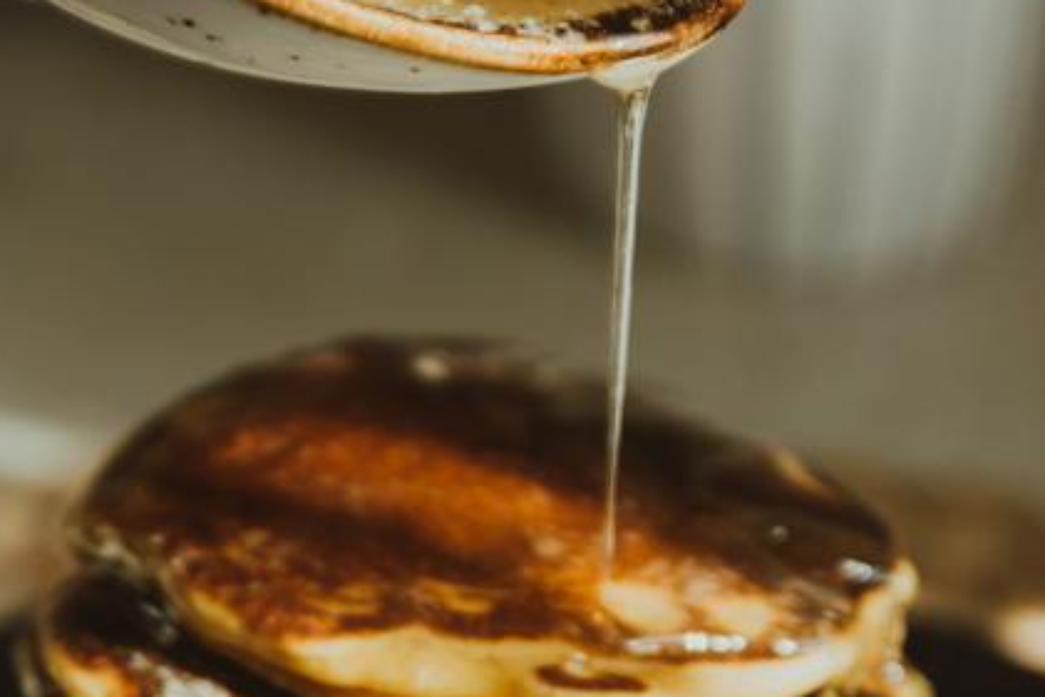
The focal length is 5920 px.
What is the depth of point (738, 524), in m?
0.643
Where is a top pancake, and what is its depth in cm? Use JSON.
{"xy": [490, 541], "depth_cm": 63.4}
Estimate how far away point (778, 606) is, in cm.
62.5
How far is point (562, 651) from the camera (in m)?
0.612
